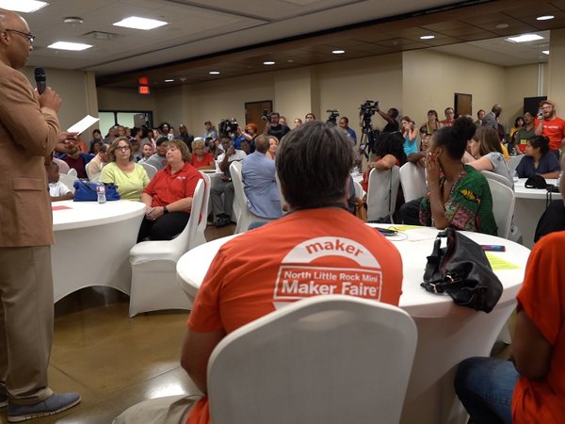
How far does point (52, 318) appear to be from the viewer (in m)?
2.07

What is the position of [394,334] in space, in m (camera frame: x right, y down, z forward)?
(0.20, 0.21, 0.88)

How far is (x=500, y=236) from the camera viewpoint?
254 cm

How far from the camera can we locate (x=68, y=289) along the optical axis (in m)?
3.23

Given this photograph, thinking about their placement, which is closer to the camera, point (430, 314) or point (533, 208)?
point (430, 314)

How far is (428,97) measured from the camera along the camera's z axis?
10.8 m

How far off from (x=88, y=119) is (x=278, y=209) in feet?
7.25

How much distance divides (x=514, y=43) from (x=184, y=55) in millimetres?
7027

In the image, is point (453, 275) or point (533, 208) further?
point (533, 208)

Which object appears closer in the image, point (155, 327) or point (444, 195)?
point (444, 195)

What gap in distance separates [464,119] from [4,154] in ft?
6.90

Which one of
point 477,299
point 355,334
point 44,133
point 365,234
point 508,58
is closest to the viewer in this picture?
point 355,334

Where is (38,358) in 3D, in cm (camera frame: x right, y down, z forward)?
(-96, 58, 200)

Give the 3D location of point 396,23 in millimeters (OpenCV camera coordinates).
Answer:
(1751, -2886, 7630)

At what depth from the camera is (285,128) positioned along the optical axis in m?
7.39

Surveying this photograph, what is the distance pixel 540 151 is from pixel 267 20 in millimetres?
4760

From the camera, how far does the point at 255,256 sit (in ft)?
3.18

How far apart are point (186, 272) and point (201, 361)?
65cm

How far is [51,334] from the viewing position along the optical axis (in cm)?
208

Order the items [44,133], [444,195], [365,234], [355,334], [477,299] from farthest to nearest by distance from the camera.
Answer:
[444,195], [44,133], [477,299], [365,234], [355,334]

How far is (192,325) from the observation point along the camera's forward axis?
1.04 metres

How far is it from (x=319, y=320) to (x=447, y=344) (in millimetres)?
805

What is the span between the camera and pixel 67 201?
12.5 ft
